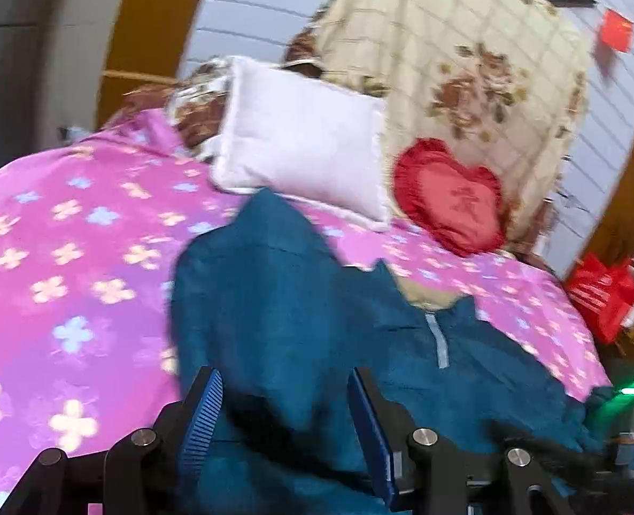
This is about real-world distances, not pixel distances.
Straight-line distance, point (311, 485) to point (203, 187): 54 cm.
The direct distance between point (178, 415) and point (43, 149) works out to 171 cm.
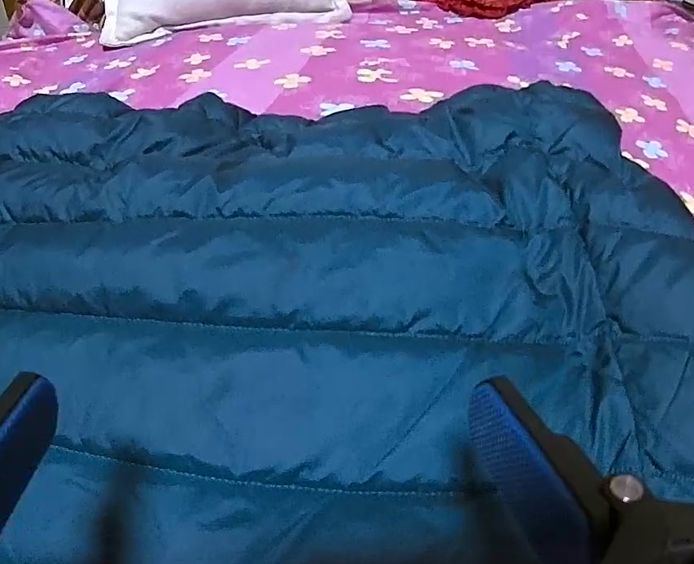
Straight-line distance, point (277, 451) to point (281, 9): 80 cm.
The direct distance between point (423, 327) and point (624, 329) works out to 8 cm.
